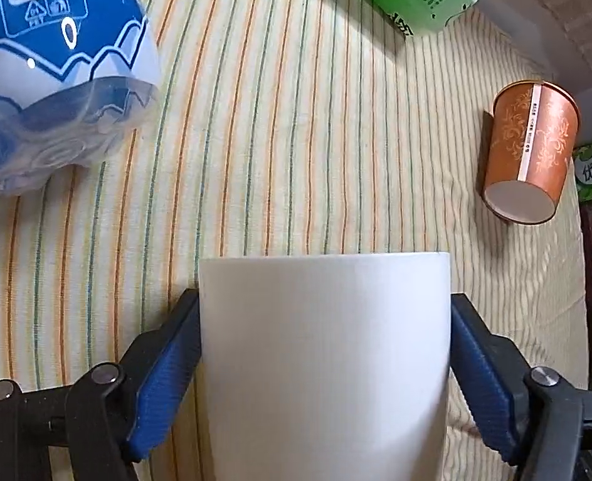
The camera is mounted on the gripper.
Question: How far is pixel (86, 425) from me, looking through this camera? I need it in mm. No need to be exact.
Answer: 62 millimeters.

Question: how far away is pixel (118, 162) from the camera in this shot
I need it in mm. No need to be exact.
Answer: 121 millimeters.

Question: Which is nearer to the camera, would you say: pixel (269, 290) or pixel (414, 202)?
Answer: Pixel (269, 290).

